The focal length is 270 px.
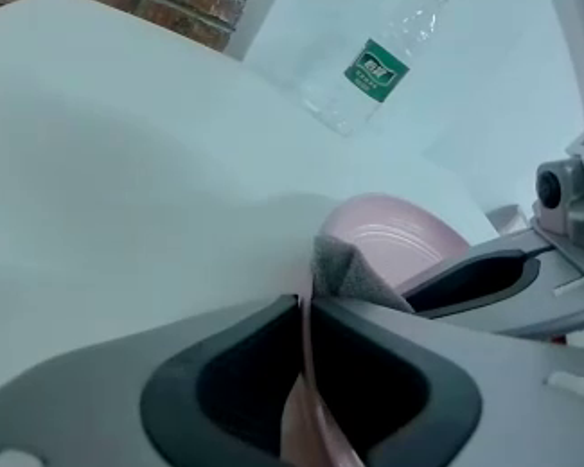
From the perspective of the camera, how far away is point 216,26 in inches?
15.98

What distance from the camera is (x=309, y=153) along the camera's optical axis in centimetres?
26.4

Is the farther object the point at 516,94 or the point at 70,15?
the point at 516,94

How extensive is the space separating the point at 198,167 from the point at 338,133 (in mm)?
226

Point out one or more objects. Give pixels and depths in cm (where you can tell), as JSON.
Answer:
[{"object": "round pink plate", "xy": [401, 243], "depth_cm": 22.5}, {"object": "green label", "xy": [381, 56], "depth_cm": 25.4}, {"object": "white bench", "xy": [27, 166]}, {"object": "grey knitted cloth", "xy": [349, 279]}]

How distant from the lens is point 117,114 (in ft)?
0.50

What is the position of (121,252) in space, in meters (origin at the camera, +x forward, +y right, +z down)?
(0.114, -0.077, 0.011)

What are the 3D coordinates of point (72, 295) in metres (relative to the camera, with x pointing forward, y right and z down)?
(0.093, -0.085, 0.028)

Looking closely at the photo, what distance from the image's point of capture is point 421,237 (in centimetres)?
23.3

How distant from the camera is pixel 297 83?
0.35 m

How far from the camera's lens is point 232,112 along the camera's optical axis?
0.758 ft

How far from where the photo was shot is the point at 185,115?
192mm

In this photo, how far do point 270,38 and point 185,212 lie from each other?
11.04 inches

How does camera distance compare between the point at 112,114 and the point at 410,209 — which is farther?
the point at 410,209

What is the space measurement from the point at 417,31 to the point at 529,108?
939 mm

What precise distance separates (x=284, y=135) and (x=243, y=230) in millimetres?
136

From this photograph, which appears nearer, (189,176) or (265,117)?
(189,176)

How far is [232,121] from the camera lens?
0.731ft
